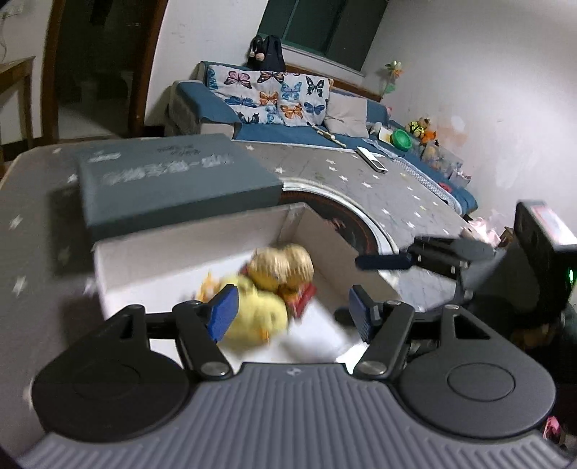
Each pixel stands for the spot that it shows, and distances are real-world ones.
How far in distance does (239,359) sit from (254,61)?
2.17 m

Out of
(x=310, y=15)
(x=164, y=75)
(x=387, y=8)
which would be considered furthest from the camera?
(x=387, y=8)

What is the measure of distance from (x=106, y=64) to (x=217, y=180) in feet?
10.74

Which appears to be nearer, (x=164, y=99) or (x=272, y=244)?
(x=272, y=244)

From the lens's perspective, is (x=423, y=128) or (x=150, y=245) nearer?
(x=150, y=245)

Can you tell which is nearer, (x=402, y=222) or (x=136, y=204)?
(x=136, y=204)

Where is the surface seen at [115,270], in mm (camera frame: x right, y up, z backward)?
(-179, -45, -224)

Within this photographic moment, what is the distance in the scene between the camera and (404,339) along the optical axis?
0.07 m

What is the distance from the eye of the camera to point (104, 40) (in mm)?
1923

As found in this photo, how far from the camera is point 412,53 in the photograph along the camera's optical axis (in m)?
2.69

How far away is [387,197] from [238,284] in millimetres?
551

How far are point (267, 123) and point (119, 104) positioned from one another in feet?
6.29

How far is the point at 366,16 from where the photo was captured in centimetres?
276.2

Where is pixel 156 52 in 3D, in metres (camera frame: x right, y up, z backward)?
(-0.976, 1.232, -1.431)

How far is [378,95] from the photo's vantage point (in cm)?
318.6

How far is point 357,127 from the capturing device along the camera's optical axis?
254.7 centimetres

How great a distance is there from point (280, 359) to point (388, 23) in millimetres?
4148

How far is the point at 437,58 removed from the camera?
246.2cm

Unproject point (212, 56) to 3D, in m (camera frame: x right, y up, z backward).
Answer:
(-0.625, 1.298, -1.708)

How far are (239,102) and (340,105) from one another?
111.4 centimetres

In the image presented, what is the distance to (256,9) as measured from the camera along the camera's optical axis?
1.59 meters

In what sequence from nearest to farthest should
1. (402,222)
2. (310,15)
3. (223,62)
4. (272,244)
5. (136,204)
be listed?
(136,204), (272,244), (402,222), (223,62), (310,15)

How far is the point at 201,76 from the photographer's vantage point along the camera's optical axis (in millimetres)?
1677
